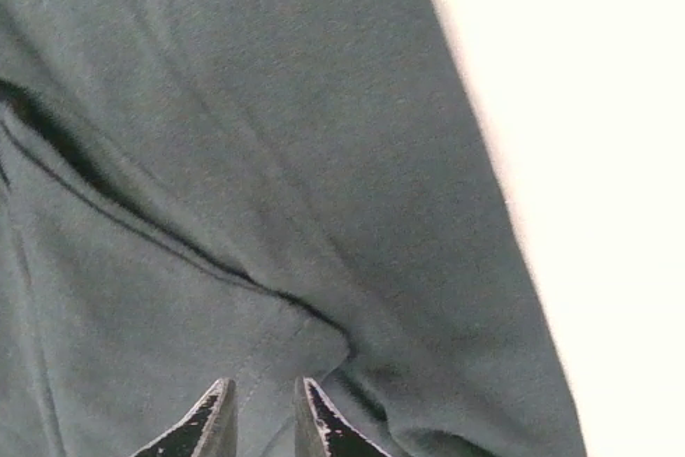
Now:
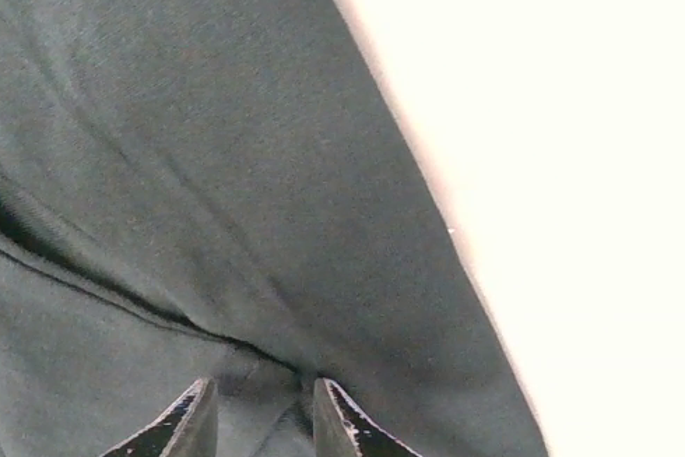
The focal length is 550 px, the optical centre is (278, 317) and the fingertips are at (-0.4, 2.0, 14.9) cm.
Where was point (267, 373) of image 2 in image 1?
[316, 332]
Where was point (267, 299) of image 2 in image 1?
[325, 257]
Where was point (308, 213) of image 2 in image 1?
[375, 172]
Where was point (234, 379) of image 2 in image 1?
[283, 336]
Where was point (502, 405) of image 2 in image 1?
[540, 374]
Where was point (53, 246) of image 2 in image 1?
[127, 194]
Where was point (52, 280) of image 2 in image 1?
[123, 226]
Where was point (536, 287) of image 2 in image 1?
[582, 258]
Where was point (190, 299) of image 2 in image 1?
[252, 253]
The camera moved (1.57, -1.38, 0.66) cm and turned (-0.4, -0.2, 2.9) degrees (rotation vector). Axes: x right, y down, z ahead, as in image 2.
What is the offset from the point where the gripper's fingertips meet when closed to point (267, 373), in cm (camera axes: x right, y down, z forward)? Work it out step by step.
In image 1: (316, 332)
Lens distortion: small
With the camera's turn undone = (316, 332) rotated by (0.4, 0.2, -2.9) degrees = (319, 326)
Parallax in x = 319 - 267 = 52 px
Pixels from centre = 319 - 278 = 41 px
Depth = (focal length * move right - pixels from centre * move ahead) / parallax = (550 * 1.57 - 41 * 0.66) / 52 = (863.5 - 27.06) / 52 = 836.44 / 52 = 16.1 cm
Right of the camera = (x - centre x) * depth / focal length = (267 - 278) * 16.1 / 550 = -0.3 cm
Down from the camera = (y - centre y) * depth / focal length = (373 - 317) * 16.1 / 550 = 1.6 cm
From the fingertips = (right, down, depth) - fingertips = (-0.3, 1.6, 16.1) - (-0.4, 2.0, 14.9) = (0.1, -0.4, 1.2) cm
Would the fingertips close on that exact spot? maybe
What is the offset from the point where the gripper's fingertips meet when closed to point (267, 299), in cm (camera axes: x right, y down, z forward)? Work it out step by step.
In image 1: (325, 257)
Lens distortion: small
With the camera's turn undone = (325, 257) rotated by (0.4, 0.2, -2.9) degrees = (324, 251)
Parallax in x = 324 - 267 = 57 px
Pixels from centre = 324 - 278 = 46 px
Depth = (focal length * move right - pixels from centre * move ahead) / parallax = (550 * 1.57 - 46 * 0.66) / 57 = (863.5 - 30.36) / 57 = 833.14 / 57 = 14.6 cm
Right of the camera = (x - centre x) * depth / focal length = (267 - 278) * 14.6 / 550 = -0.3 cm
Down from the camera = (y - centre y) * depth / focal length = (299 - 317) * 14.6 / 550 = -0.5 cm
From the fingertips = (right, down, depth) - fingertips = (-0.3, -0.5, 14.6) - (-0.4, 2.0, 14.9) = (0.1, -2.5, -0.3) cm
Would the fingertips close on that exact spot? no
